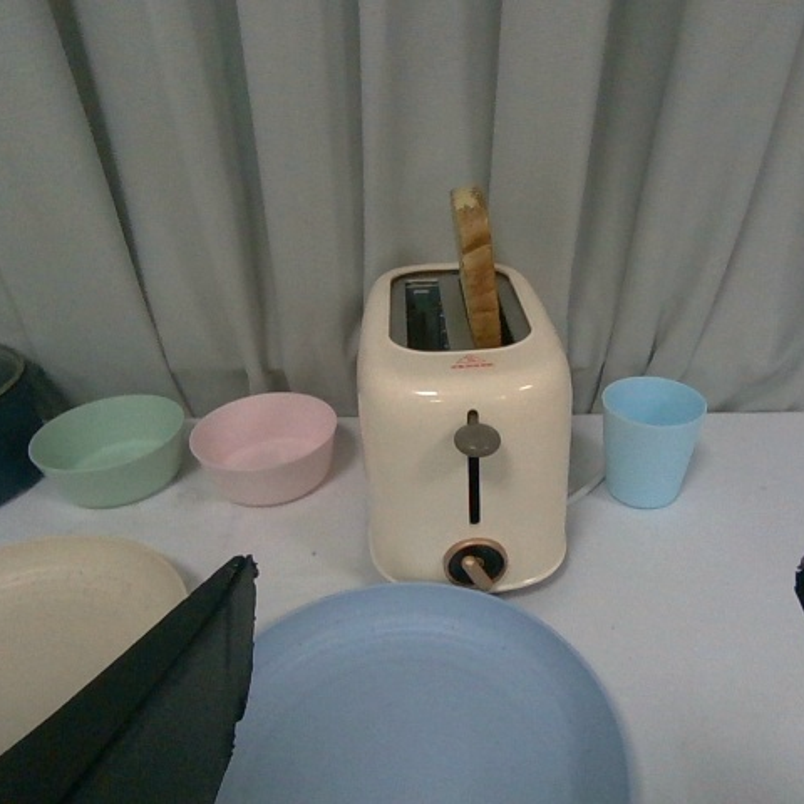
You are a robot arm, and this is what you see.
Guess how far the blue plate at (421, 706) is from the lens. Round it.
36 cm
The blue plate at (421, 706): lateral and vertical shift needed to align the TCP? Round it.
Left by 2 cm and down by 25 cm
